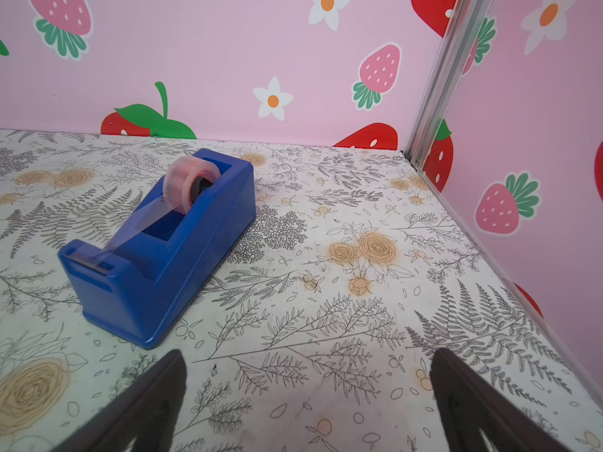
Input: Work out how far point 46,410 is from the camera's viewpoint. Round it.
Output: 16 centimeters.
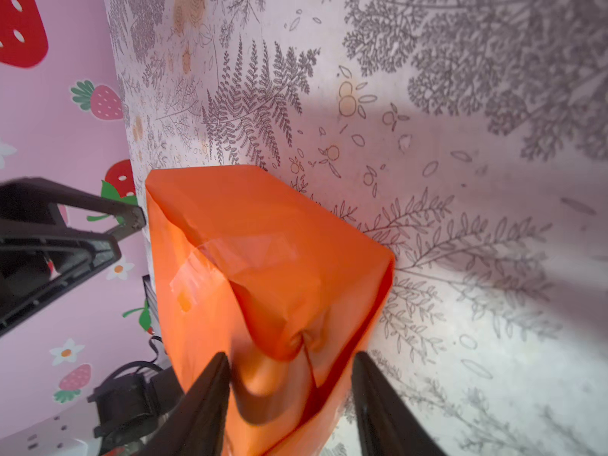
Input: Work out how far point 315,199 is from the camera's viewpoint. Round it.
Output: 17 centimeters.
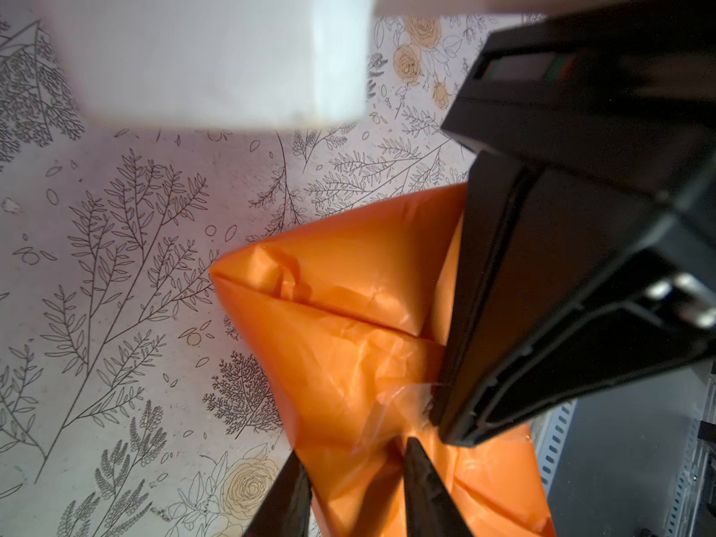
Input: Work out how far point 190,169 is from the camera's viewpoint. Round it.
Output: 18 centimeters.
